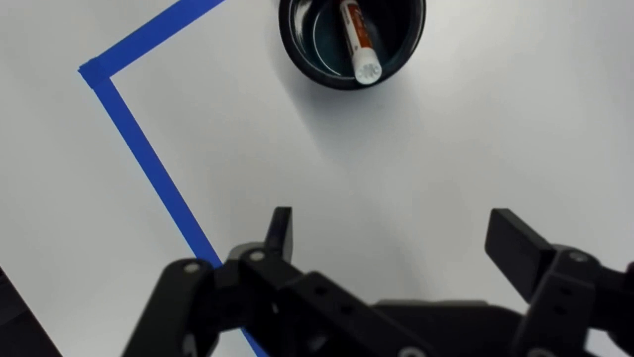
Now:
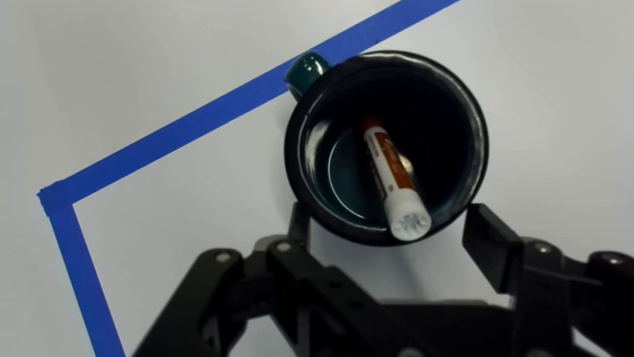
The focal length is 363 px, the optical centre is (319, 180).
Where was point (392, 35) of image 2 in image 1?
out of view
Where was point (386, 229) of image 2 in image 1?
[353, 77]
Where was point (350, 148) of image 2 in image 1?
[331, 20]
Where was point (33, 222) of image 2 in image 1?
[82, 93]
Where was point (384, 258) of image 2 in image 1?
[358, 106]
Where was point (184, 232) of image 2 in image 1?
[205, 95]
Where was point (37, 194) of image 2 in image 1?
[78, 70]
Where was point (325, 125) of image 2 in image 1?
[309, 0]
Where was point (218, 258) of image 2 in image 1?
on the gripper
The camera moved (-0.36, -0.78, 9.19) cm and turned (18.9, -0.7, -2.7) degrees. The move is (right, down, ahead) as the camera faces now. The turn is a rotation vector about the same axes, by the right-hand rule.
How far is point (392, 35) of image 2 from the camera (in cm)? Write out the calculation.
Match in image 1: out of view, so can't triangulate
Estimated depth ≈ 28.4 cm
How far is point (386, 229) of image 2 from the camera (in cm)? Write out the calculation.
Match in image 1: (353, 77)
Lens distortion: small
Without the rotation = (353, 77) rotated by (-18.9, 0.7, 2.7) degrees = (358, 201)
Parallax in x = 358 - 386 = -28 px
Pixels from centre = 358 - 319 = 39 px
Depth = (focal length · move right - pixels from centre · move ahead) / parallax = (363 · (-0.36) - 39 · 9.19) / (-28) = (-130.68 - 358.41) / (-28) = -489.09 / (-28) = 17.5 cm
